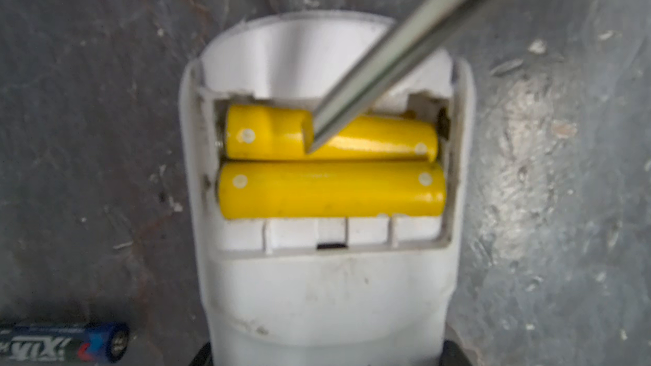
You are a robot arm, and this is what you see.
Say someone nudges the blue-capped battery at pixel 27,342 straight away from the middle of the picture. Would it slide left or right?
left
Rotating the image by a full turn, which half holds the blue-capped battery at pixel 27,342, left or right?
left
Working up from the photo's lower edge, would the yellow battery at pixel 334,187 be met later than the blue-capped battery at pixel 27,342?
yes
